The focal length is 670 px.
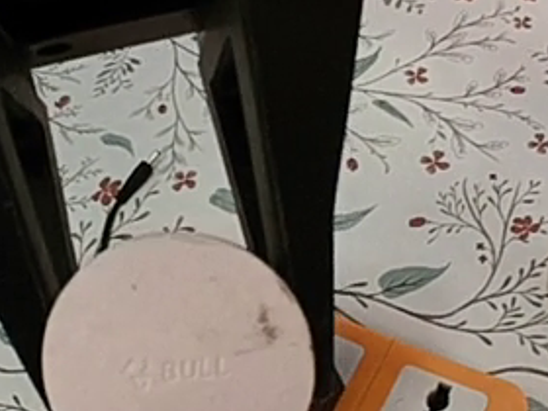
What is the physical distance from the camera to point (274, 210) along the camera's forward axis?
0.315ft

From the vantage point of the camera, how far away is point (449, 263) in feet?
0.951

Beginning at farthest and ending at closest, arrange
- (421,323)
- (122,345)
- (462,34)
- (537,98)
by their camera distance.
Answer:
(462,34)
(537,98)
(421,323)
(122,345)

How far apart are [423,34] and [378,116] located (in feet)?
0.225

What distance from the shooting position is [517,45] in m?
0.355

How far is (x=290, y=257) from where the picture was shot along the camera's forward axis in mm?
99

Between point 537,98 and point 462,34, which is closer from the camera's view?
point 537,98

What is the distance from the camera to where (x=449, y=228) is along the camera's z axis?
301mm

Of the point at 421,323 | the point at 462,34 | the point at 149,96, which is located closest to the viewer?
the point at 421,323

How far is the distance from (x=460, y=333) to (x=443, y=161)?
9.3 cm

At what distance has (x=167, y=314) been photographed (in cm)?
8.4

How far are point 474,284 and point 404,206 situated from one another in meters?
0.054

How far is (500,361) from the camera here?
0.258 m

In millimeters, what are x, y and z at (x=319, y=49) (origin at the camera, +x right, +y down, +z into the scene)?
(6, -21, 88)

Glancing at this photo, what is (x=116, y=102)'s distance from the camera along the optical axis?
1.357ft

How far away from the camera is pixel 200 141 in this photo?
373 mm

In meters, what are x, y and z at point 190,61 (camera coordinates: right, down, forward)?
(-0.053, -0.092, 0.420)

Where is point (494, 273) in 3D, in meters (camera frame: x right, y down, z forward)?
(0.096, 0.031, 0.282)

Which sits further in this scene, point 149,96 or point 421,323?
point 149,96

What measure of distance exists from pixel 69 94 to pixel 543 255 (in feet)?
1.027

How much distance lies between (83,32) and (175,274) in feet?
0.204

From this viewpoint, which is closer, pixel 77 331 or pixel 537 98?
pixel 77 331
